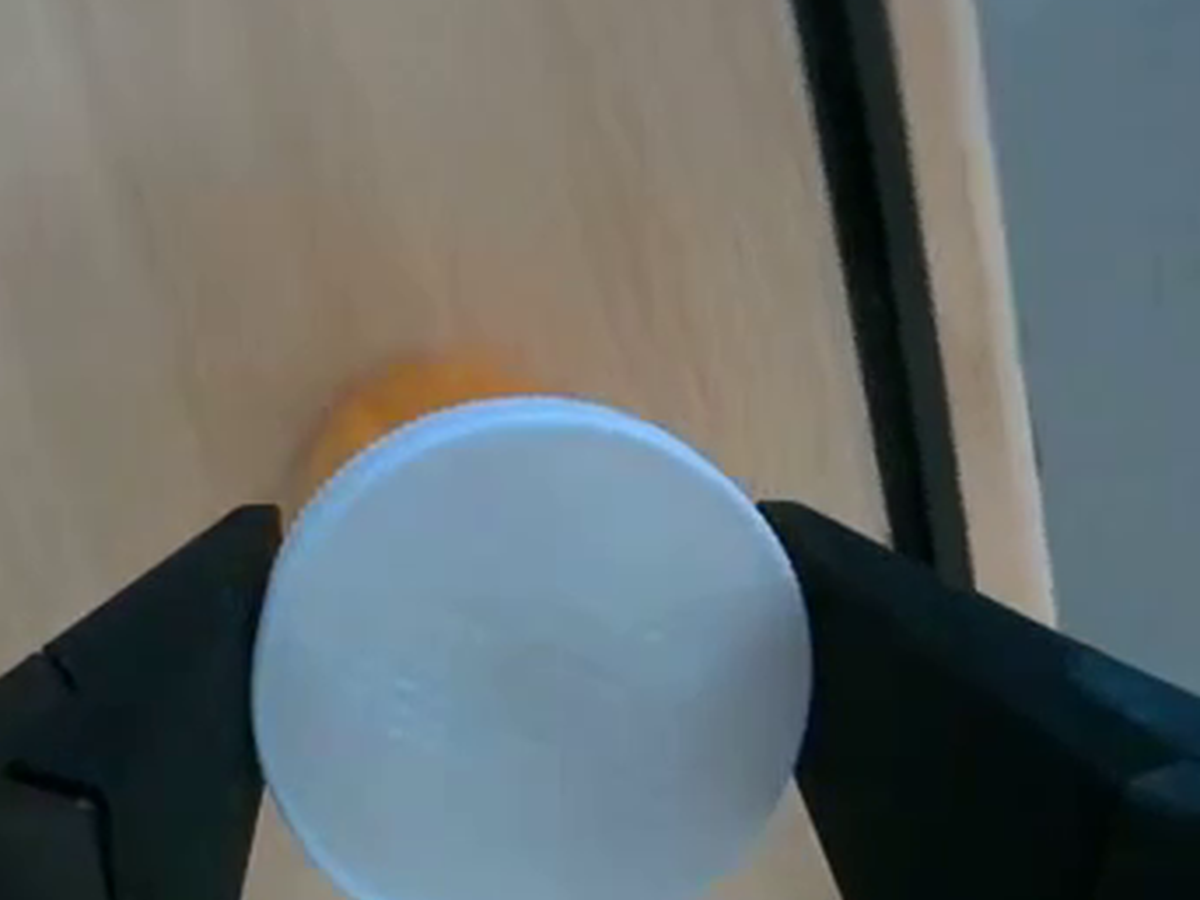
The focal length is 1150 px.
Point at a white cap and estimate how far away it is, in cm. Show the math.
Location: (533, 660)
Opposite edges: (264, 622), (799, 729)
Apparent size = sqrt((799 - 264)^2 + (729 - 622)^2) = 546 px
Physical size ≈ 4.3 cm
Distance = focal length * physical size / apparent size = 1150 * 4.3 / 546 = 9.1 cm
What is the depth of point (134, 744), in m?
0.07
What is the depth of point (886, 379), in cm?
17.7
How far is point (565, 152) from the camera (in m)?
0.14
